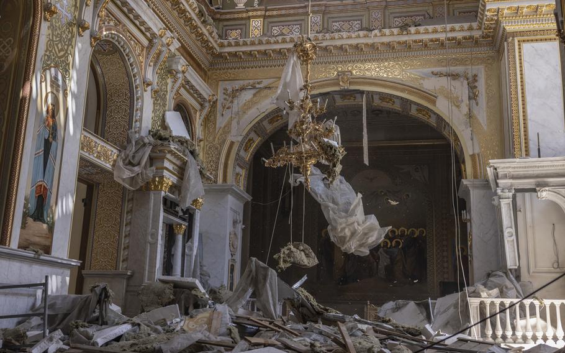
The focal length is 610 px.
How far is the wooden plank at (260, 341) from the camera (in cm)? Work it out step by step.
Opposite edges: (245, 340), (279, 343)
Physical size ≈ 33.5 cm
Apparent size = √((279 − 245)² + (343 − 340)²) = 34 px
Distance from the camera = focal length × physical size / apparent size = 610 × 33.5 / 34 = 601.0 cm
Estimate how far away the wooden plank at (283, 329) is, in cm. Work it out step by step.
Opposite edges: (271, 322), (299, 336)
Physical size ≈ 35.8 cm
Apparent size = √((299 − 271)² + (336 − 322)²) = 31 px
Distance from the camera = focal length × physical size / apparent size = 610 × 35.8 / 31 = 704.5 cm
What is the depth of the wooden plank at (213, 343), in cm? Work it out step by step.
Opposite edges: (197, 340), (235, 345)
Physical size ≈ 36.9 cm
Apparent size = √((235 − 197)² + (345 − 340)²) = 38 px
Distance from the camera = focal length × physical size / apparent size = 610 × 36.9 / 38 = 592.3 cm
